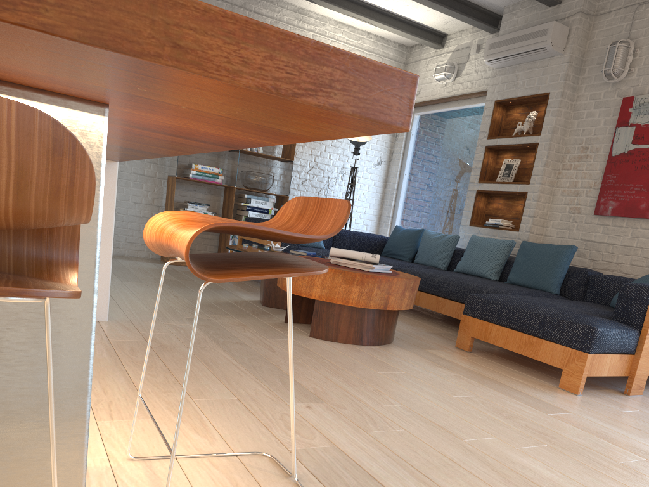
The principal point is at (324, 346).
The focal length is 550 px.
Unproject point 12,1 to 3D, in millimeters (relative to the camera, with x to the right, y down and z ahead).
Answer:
(-290, -321, 515)

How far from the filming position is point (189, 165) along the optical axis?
19.9 ft

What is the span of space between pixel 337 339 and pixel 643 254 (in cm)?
275

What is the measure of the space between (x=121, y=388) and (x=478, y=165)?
15.9ft

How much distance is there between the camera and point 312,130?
866 millimetres

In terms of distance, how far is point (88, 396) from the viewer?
104 centimetres

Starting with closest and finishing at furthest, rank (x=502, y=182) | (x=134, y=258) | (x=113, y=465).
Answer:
(x=113, y=465) → (x=502, y=182) → (x=134, y=258)

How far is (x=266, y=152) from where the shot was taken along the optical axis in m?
6.59

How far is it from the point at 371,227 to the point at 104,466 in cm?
653

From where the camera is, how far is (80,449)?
1.06 meters

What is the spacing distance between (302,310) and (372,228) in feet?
13.4

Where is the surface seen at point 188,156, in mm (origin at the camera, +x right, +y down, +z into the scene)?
(-1523, -2123, 6190)

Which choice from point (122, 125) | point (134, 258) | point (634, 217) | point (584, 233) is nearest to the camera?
point (122, 125)

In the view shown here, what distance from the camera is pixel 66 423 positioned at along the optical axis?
3.39 feet

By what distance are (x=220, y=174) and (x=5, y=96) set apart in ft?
17.9

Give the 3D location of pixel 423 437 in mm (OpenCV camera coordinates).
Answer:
(363, 334, 2025)

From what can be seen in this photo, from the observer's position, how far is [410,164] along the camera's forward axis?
7190mm

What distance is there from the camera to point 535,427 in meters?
2.34

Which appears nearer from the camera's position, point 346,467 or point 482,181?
point 346,467

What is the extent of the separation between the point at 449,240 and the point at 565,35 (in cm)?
200

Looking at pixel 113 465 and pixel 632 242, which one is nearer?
pixel 113 465

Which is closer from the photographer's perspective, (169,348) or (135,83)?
(135,83)

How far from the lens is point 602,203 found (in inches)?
185
